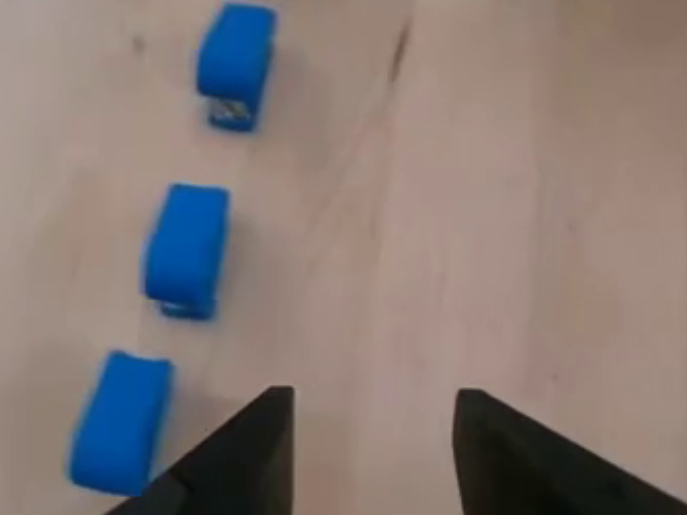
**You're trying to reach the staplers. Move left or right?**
left

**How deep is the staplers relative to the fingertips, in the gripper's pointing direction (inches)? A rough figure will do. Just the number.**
2

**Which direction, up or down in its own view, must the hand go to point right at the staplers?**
down

